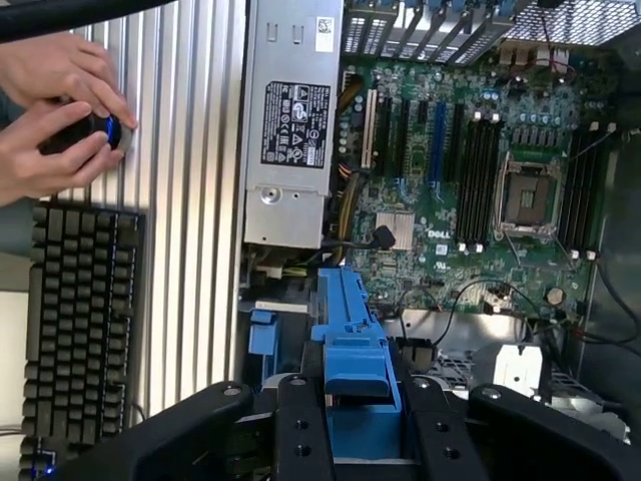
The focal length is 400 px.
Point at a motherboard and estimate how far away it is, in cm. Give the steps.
Pixel: (484, 157)
Edges: (470, 281), (479, 63)
Apparent size = sqrt((479 - 470)^2 + (281 - 63)^2) = 218 px
Real size ≈ 25.5 cm
Depth = focal length * real size / apparent size = 400 * 25.5 / 218 = 46.8 cm
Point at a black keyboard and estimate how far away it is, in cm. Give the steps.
Pixel: (85, 255)
Edges: (28, 340), (130, 347)
Apparent size = sqrt((130 - 28)^2 + (347 - 340)^2) = 102 px
Real size ≈ 11.9 cm
Depth = focal length * real size / apparent size = 400 * 11.9 / 102 = 46.7 cm
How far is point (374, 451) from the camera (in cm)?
10.7
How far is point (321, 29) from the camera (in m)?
0.30
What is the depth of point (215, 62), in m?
0.46
